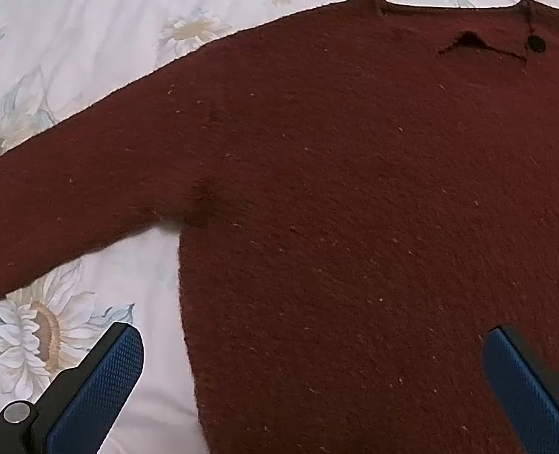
Between the point at column 544, row 211 and the point at column 502, row 38, the one closer to the camera is the point at column 544, row 211.
The point at column 418, row 272 and the point at column 502, row 38 are 0.23 m apart.
Measured from the camera, the point at column 554, row 253 is 0.21 m away.
From where the picture was taken, the point at column 362, row 203 is about 0.25 m away.
